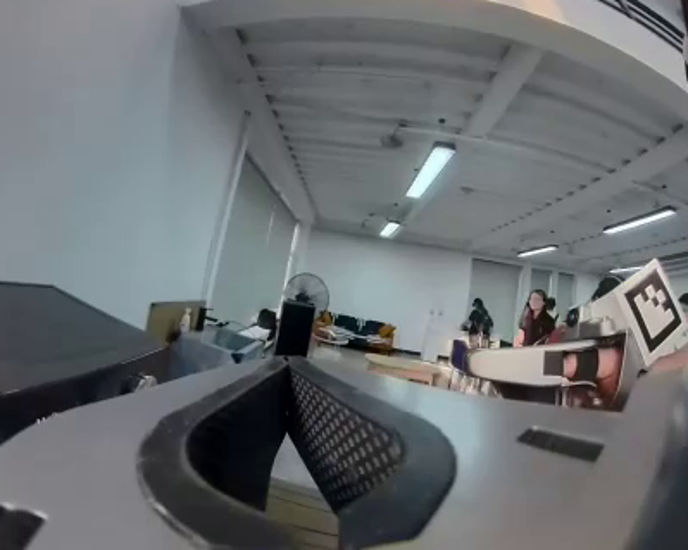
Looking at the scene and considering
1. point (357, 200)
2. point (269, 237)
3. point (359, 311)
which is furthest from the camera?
point (359, 311)

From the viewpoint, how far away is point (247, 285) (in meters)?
3.28

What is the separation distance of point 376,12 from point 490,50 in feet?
2.94

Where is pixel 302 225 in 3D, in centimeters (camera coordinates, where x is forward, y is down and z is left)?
(526.3, -102.6, 83.8)

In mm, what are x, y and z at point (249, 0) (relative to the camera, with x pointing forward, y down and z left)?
(826, -1397, 407)

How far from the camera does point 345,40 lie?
1342mm

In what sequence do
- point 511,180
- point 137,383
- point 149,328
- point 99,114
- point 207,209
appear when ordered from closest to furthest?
point 137,383 < point 99,114 < point 149,328 < point 207,209 < point 511,180

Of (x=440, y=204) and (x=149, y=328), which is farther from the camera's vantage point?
(x=440, y=204)

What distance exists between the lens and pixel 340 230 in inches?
224.21

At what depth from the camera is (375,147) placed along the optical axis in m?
2.77

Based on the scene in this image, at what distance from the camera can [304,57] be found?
59.20 inches

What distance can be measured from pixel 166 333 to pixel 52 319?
1276 millimetres

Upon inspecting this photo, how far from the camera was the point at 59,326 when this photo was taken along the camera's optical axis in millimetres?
309

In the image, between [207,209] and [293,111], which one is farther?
[293,111]

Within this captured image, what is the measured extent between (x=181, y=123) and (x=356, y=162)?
7.904 ft

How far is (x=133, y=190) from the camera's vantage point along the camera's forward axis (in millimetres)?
947

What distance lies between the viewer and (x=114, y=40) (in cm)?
53.3

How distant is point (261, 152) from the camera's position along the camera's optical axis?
2.63m

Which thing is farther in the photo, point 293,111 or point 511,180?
point 511,180

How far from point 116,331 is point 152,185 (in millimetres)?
1041

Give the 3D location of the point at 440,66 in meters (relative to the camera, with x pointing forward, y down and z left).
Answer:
(1.502, -1.422, -0.766)

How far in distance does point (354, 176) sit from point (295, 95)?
1773 mm

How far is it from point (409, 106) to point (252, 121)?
144.4 cm
